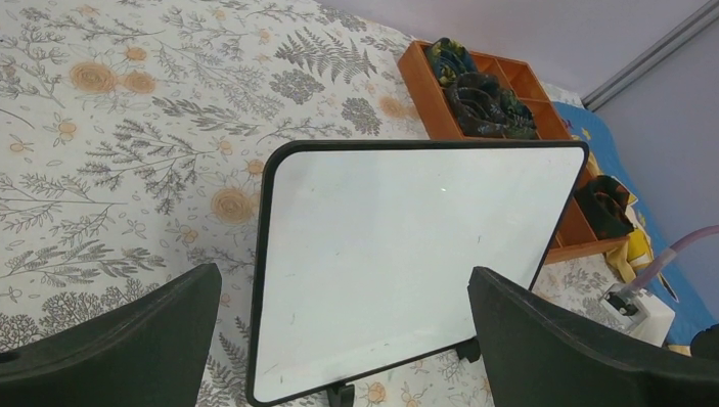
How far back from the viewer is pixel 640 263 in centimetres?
65.4

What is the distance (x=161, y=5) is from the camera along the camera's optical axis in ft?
1.660

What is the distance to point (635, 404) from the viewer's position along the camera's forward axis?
0.063 m

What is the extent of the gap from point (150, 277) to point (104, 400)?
11.88 inches

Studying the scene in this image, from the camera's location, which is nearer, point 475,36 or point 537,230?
point 537,230

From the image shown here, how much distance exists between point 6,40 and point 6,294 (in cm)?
24.3

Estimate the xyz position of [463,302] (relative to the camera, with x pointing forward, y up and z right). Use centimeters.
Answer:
(39.6, -9.0, 9.4)

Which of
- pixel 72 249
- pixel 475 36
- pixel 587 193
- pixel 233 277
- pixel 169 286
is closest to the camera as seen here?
pixel 169 286

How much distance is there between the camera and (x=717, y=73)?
2.540ft

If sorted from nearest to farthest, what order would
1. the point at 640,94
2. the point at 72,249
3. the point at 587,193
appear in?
1. the point at 72,249
2. the point at 587,193
3. the point at 640,94

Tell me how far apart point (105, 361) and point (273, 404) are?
0.280 m

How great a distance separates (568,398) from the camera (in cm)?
8.2

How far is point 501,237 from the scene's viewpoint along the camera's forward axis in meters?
0.379

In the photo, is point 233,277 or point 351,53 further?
point 351,53

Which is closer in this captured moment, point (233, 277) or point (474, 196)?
point (474, 196)

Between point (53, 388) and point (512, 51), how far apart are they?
0.872m

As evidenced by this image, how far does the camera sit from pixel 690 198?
78.5cm

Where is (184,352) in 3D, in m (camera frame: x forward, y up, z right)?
(0.114, -0.040, -0.047)

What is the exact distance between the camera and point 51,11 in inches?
17.05

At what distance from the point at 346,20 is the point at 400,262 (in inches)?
18.34

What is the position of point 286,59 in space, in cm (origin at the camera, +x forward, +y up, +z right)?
(56.1, 18.1, -9.2)

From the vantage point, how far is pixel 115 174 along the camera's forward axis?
1.251 ft

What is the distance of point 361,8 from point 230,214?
1.416 ft
